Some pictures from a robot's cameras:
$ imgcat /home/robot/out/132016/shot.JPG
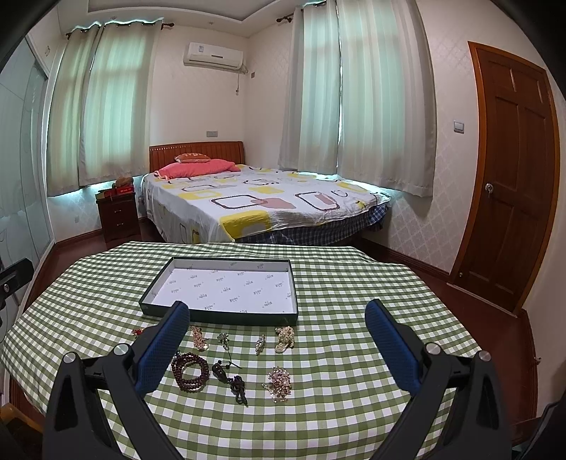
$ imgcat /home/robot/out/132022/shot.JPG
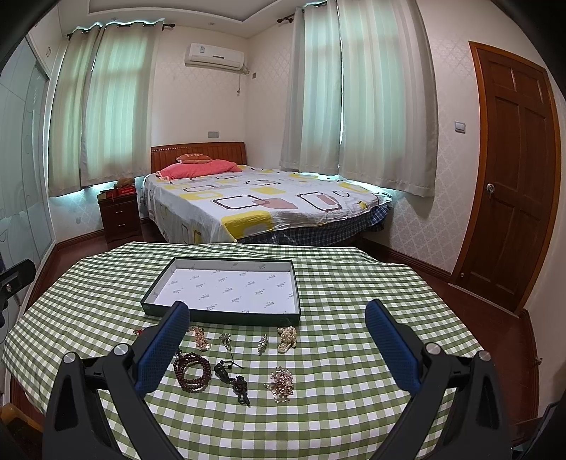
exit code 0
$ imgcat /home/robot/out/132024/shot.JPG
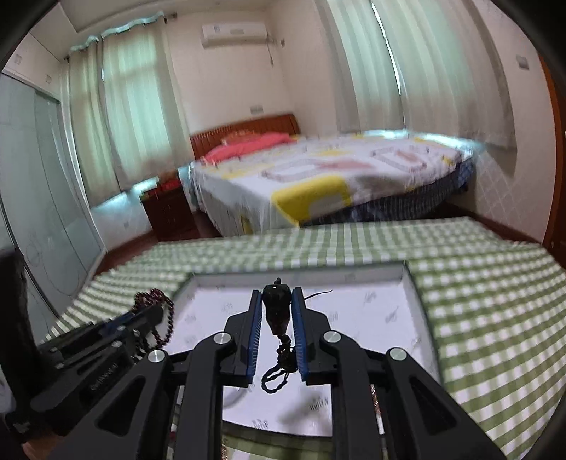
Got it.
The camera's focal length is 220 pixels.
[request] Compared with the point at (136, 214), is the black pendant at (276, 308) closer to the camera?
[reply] yes
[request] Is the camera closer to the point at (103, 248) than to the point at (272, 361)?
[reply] no
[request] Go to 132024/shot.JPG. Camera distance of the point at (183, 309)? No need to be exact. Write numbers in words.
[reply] thirty-one centimetres
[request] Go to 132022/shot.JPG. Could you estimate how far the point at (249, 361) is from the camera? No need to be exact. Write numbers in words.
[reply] thirty-two centimetres
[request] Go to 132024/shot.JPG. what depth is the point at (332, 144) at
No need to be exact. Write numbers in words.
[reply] one hundred thirty centimetres
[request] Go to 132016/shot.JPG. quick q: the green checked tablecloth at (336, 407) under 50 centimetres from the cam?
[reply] yes
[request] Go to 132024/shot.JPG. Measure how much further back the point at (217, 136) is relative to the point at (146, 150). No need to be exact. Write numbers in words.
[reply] thirty-three centimetres
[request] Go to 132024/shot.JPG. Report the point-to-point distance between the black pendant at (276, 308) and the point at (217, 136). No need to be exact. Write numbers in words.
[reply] two hundred fifty-eight centimetres
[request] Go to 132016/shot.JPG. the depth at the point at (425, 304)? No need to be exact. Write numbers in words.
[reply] forty-five centimetres
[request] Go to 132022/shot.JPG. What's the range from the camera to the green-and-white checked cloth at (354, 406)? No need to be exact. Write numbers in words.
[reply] twenty-three centimetres
